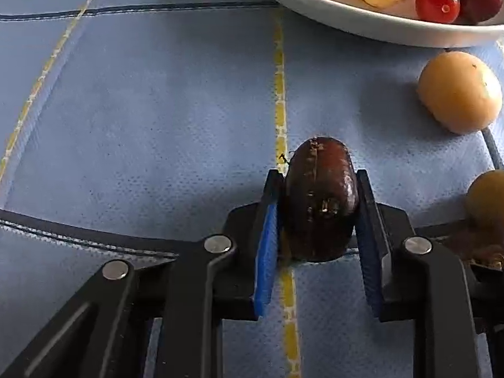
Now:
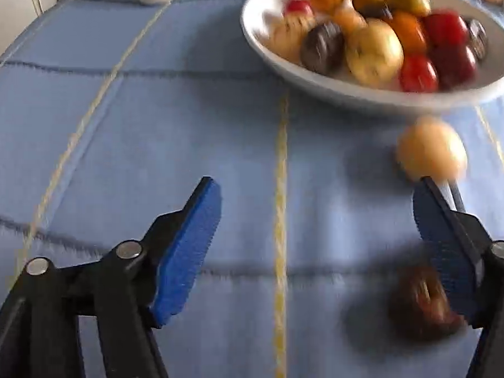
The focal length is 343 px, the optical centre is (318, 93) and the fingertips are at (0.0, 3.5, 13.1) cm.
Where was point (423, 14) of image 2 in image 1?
out of view
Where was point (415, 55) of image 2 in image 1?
out of view
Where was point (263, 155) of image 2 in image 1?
[256, 95]
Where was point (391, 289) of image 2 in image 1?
[424, 263]
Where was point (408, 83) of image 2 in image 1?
[426, 7]
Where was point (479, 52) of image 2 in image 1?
out of view
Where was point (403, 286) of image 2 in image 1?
[447, 258]
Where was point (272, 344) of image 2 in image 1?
[283, 346]
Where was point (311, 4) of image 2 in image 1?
out of view
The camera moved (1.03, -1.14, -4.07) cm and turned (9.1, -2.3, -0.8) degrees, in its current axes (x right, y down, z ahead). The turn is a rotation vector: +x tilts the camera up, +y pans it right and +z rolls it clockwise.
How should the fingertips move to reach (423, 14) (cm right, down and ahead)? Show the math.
In image 1: out of view, so can't triangulate
Depth by eye ≈ 29.8 cm
Right of the camera ≈ 9.6 cm
Down from the camera ≈ -7.2 cm
From the fingertips = (right, down, depth) - fingertips = (9.6, -7.2, 29.8) - (0.0, 3.5, 13.1) = (9.6, -10.7, 16.7) cm
Between the fingers? no
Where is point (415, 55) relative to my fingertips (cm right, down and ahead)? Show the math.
In image 1: out of view, so can't triangulate
Depth by eye ≈ 26.8 cm
Right of the camera ≈ 7.8 cm
Down from the camera ≈ -3.1 cm
From the fingertips = (right, down, depth) - fingertips = (7.8, -3.1, 26.8) - (0.0, 3.5, 13.1) = (7.8, -6.6, 13.7) cm
Between the fingers? no
